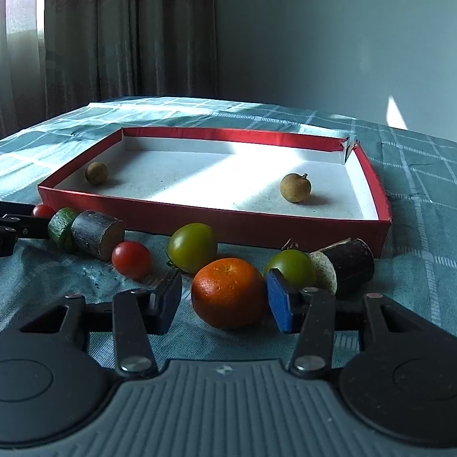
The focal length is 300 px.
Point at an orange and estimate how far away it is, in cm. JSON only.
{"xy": [227, 289], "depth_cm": 15.3}
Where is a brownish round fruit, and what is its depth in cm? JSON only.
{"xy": [293, 186], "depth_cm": 27.8}
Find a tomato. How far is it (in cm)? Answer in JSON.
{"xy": [130, 257], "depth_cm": 19.1}
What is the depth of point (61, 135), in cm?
49.5
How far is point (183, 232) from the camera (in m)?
0.201
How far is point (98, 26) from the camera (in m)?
0.868
